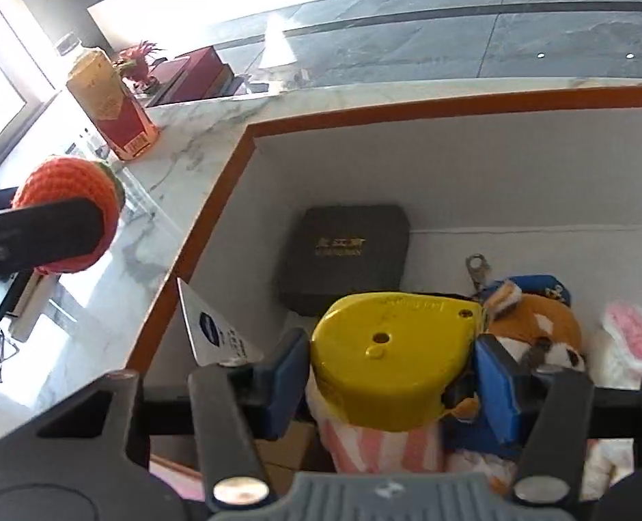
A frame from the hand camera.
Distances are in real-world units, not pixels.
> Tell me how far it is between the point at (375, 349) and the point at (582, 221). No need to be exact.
Somewhere around 23 cm.
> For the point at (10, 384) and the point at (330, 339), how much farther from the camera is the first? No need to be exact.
My estimate is 33 cm.
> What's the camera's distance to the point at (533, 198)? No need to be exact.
That's 30 cm.
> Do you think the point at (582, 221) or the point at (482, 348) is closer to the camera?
The point at (482, 348) sits closer.
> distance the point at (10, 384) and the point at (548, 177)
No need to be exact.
My estimate is 54 cm.
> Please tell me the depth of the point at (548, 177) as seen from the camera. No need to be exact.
Estimated at 28 cm.
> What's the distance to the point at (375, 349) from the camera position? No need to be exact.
13 cm from the camera.
